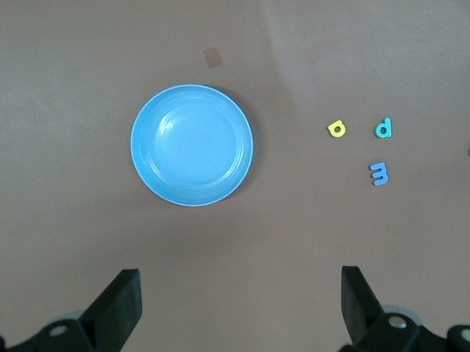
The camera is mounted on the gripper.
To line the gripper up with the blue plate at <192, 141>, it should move 109 mm left and 34 mm up.
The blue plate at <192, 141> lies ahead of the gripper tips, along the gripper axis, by 405 mm.
